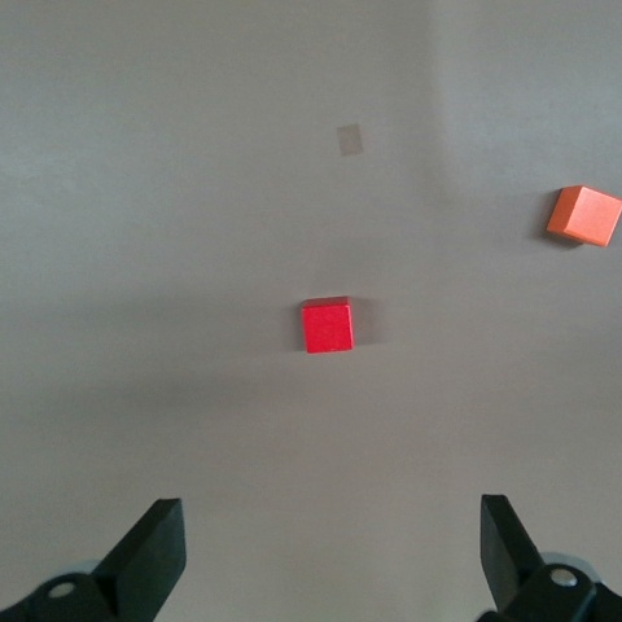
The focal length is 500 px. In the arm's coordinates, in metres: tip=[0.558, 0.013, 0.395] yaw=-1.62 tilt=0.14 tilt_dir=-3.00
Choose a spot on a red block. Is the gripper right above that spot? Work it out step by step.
Red block: pixel (327, 316)
Spot straight below the gripper: (347, 292)
Offset right in the picture ≈ -0.021 m
Offset up in the picture ≈ -0.017 m
Picture right, in the arm's axes = (cos(yaw), sin(yaw)) = (cos(-1.62), sin(-1.62)) = (-0.049, -0.999)
Picture up, in the arm's axes = (-sin(yaw), cos(yaw)) = (0.999, -0.049)
Move = offset right × picture right + offset up × picture up = -0.021 × (-0.049, -0.999) + (-0.017) × (0.999, -0.049) = (-0.016, 0.022) m
New position = tip + move = (0.558, 0.013) + (-0.016, 0.022) = (0.542, 0.035) m
Distance to move = √((-0.016)² + 0.022²) = 0.027 m
Lined up (within 0.02 m)? 0.027 ≥ 0.02, so no
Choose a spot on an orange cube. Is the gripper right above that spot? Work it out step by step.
Orange cube: pixel (586, 214)
Spot straight below the gripper: (347, 292)
Offset right in the picture ≈ 0.240 m
Offset up in the picture ≈ 0.081 m
Picture right, in the arm's axes = (cos(yaw), sin(yaw)) = (cos(-1.62), sin(-1.62)) = (-0.049, -0.999)
Picture up, in the arm's axes = (-sin(yaw), cos(yaw)) = (0.999, -0.049)
Move = offset right × picture right + offset up × picture up = 0.240 × (-0.049, -0.999) + 0.081 × (0.999, -0.049) = (0.069, -0.244) m
New position = tip + move = (0.558, 0.013) + (0.069, -0.244) = (0.627, -0.231) m
Distance to move = √(0.069² + (-0.244)²) = 0.254 m
Lined up (within 0.02 m)? 0.254 ≥ 0.02, so no
